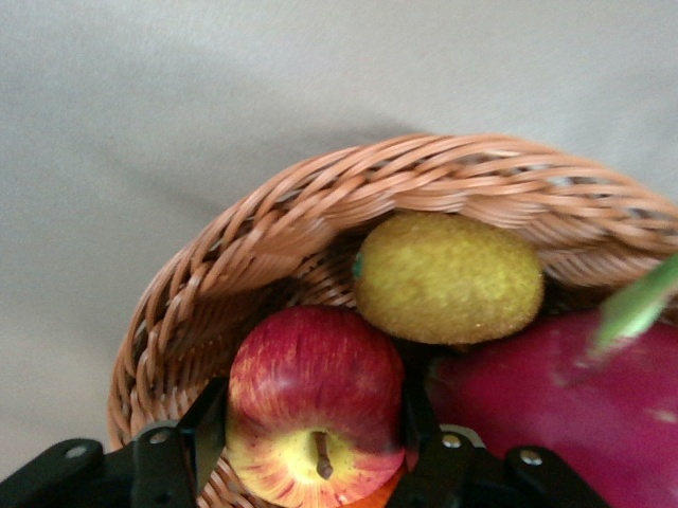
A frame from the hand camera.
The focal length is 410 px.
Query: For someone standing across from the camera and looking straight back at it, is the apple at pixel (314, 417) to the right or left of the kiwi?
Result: right
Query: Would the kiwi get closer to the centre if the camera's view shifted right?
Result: yes
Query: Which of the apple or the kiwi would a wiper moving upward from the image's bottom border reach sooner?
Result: the apple
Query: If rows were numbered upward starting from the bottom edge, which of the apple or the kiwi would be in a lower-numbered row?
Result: the apple
